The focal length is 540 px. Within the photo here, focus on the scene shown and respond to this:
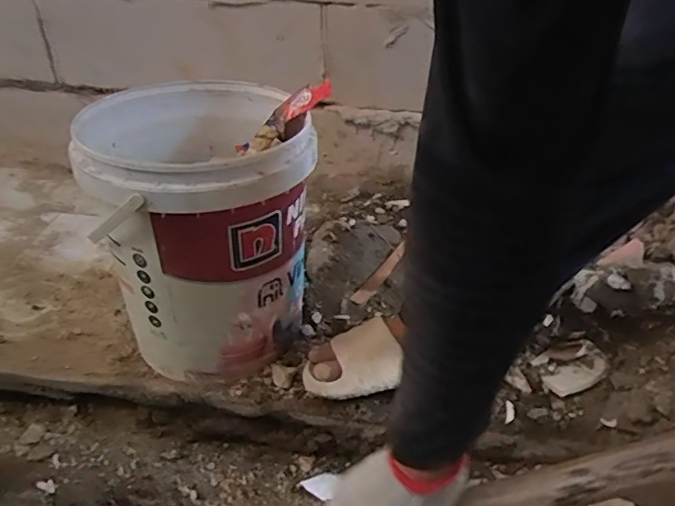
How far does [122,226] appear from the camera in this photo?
0.621 meters

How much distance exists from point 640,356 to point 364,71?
681 millimetres

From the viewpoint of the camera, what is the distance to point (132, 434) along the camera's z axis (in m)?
0.817

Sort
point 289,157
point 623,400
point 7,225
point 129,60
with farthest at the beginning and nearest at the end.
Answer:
1. point 129,60
2. point 7,225
3. point 623,400
4. point 289,157

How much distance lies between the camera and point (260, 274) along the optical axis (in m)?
0.707

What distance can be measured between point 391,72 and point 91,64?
0.685 m

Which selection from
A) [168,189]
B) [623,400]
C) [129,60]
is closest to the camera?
[168,189]

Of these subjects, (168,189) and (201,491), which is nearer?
(168,189)

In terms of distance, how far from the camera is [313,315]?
0.890 m

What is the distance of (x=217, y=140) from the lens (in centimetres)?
83.9

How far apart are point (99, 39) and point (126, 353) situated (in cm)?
73.5

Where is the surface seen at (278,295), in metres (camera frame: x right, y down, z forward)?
(-0.082, 0.060, 0.752)

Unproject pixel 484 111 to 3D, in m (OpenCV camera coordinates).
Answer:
(0.084, -0.081, 0.308)

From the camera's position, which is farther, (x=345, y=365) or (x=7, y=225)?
(x=7, y=225)

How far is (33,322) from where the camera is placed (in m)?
0.888

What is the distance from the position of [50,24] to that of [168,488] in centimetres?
91.1

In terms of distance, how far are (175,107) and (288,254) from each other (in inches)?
11.21

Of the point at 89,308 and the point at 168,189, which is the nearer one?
the point at 168,189

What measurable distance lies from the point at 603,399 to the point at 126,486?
687 millimetres

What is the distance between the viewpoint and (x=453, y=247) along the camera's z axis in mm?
314

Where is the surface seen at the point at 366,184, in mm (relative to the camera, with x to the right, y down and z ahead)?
(64, -149, 1170)

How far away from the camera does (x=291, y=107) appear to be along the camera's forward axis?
0.732 meters

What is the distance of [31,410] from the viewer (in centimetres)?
83.8
